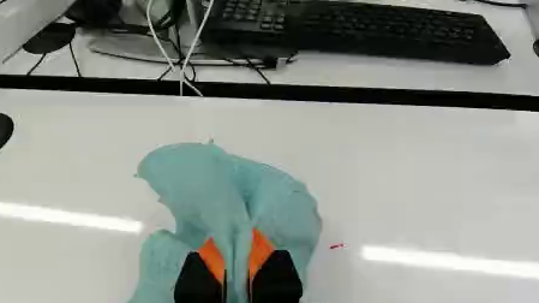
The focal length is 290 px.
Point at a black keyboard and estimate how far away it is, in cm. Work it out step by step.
Location: (243, 19)
Endpoints: (209, 18), (500, 39)
Apparent size = √((500 - 209)² + (39 - 18)²) = 292 px
Actual size ≈ 43.0 cm
Depth = focal length × actual size / apparent size = 290 × 43.0 / 292 = 42.7 cm
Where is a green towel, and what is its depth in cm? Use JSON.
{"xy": [219, 194], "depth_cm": 17.0}
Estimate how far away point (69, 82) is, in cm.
44.4
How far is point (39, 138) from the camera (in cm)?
38.3
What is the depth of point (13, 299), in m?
0.28
